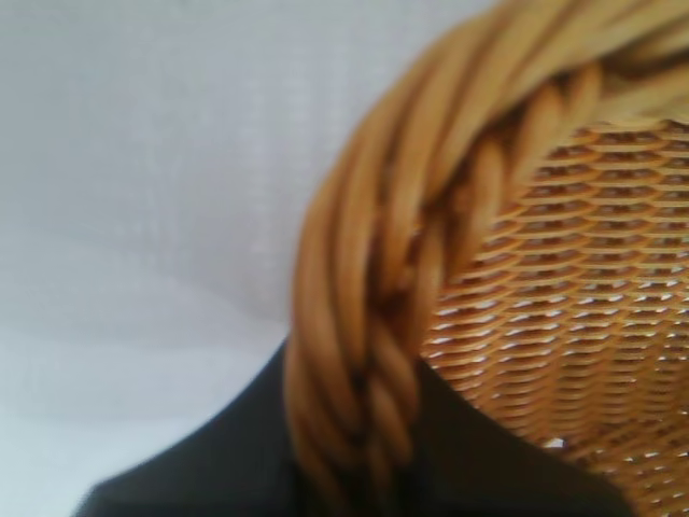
At what distance from the camera does the spot at pixel (41, 171) appear? Measure in inches. Reply in plain English.
It's 6.8in away.
Of the spot at pixel (38, 344) and the spot at pixel (517, 346), which one is farther from the camera? Reply in plain English.
It's the spot at pixel (38, 344).
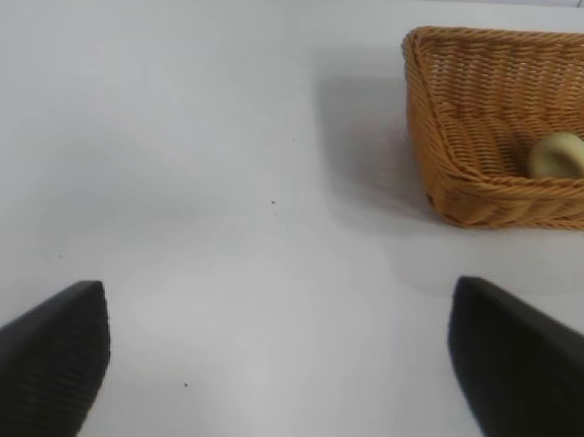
At what distance from the camera does the spot at pixel (572, 87) appear? Measure in inches. Reply in plain English.
It's 20.3in away.
Of the spot at pixel (456, 198) and the spot at pixel (43, 148), which one is farther from the camera? Reply in plain English.
It's the spot at pixel (43, 148).
